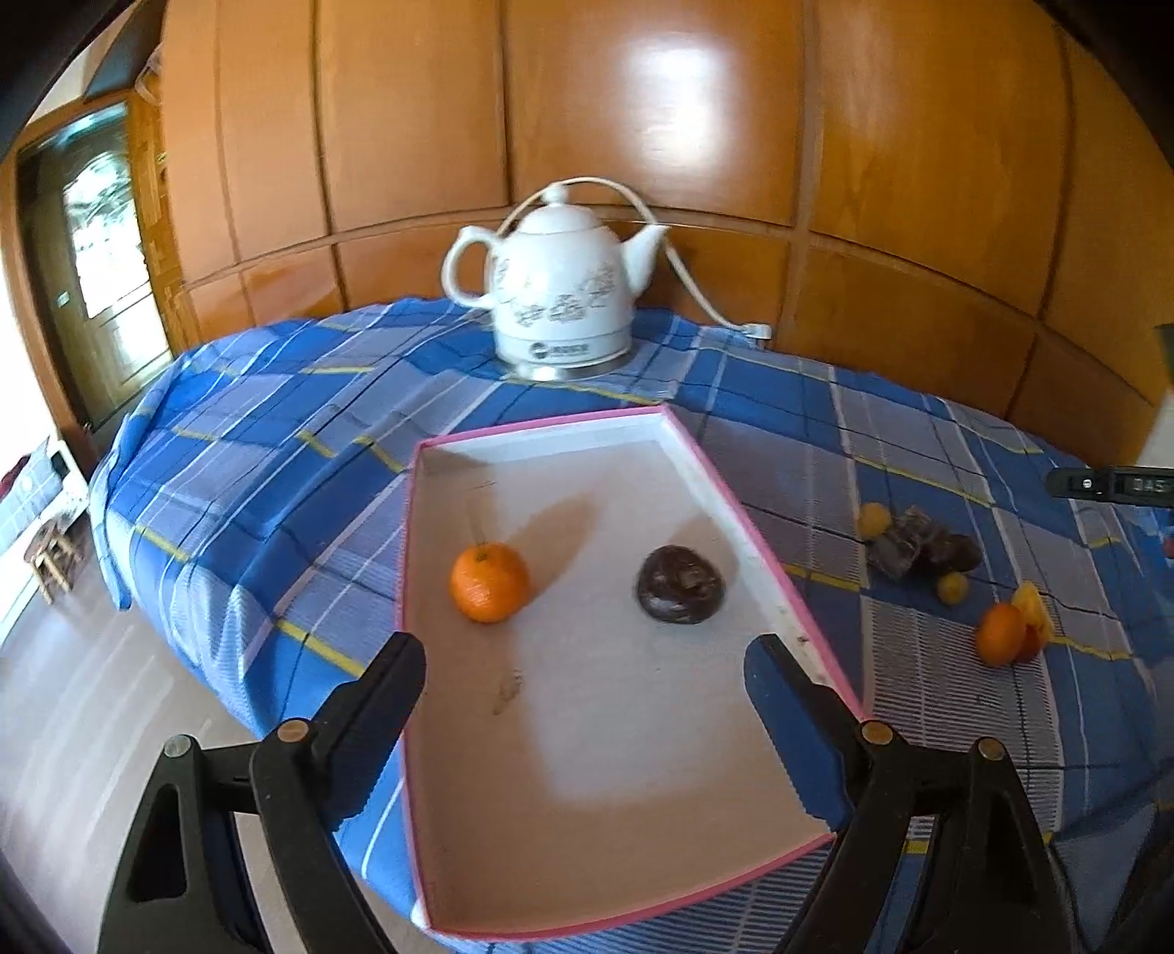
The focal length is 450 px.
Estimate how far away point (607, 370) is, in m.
0.450
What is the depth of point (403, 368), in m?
0.451
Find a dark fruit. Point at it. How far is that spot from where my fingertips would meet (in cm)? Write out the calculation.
Where the fingertips would meet: pixel (582, 629), depth ≈ 13.1 cm
Dark fruit: pixel (681, 585), depth ≈ 21.6 cm
Forward = object depth − fingertip depth = 21.6 − 13.1 = 8.5 cm
Right of the fingertips ≈ 4.8 cm
Down from the fingertips ≈ 0.1 cm
Distance = √(forward² + right² + down²) = √(8.5² + 4.8² + 0.1²) = 9.8 cm
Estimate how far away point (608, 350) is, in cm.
43.8
